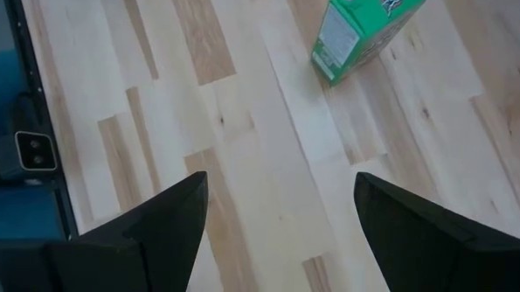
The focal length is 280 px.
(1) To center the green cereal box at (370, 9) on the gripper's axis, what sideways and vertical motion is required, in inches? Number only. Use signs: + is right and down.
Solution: (2.9, -2.8)
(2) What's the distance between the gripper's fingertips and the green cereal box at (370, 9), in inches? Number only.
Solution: 6.7
